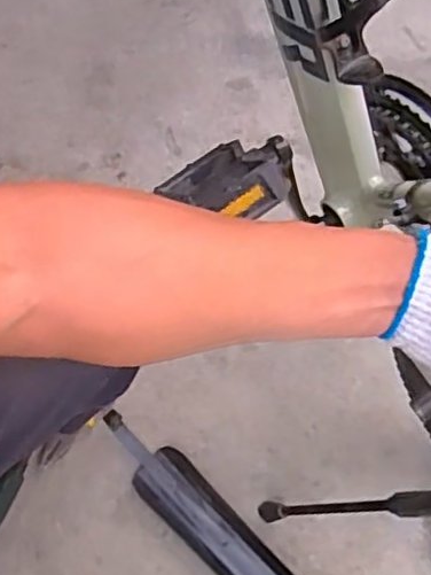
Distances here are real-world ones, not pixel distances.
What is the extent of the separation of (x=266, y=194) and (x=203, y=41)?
604 millimetres

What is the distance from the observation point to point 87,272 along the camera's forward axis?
0.336m

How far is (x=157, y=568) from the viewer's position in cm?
86.8

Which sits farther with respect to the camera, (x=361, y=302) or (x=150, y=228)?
(x=361, y=302)

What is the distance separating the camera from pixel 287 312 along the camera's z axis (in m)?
0.389

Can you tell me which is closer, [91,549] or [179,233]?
[179,233]

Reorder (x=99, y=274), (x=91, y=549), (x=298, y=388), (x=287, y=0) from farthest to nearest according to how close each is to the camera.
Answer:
(x=298, y=388)
(x=91, y=549)
(x=287, y=0)
(x=99, y=274)

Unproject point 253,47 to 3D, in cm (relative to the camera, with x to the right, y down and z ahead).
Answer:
(5.6, -35.7, 103.5)

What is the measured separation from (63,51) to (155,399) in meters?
0.514

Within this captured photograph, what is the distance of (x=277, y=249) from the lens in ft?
1.264

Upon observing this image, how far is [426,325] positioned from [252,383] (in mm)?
543

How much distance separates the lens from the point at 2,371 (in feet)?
1.313

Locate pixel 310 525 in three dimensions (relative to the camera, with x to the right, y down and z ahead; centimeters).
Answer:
(11.5, 29.5, 89.9)

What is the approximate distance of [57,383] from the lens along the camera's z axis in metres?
0.417

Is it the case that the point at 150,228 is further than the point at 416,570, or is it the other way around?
the point at 416,570

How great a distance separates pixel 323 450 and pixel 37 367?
606 mm

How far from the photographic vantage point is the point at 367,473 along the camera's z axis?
93.4 centimetres

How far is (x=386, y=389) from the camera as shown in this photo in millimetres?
965

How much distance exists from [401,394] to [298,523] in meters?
0.219

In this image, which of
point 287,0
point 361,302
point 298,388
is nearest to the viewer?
point 361,302

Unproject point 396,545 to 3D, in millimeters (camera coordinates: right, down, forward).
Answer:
(223, 323, 921)

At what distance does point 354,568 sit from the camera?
900 mm

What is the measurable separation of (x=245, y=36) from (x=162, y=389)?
20.99 inches
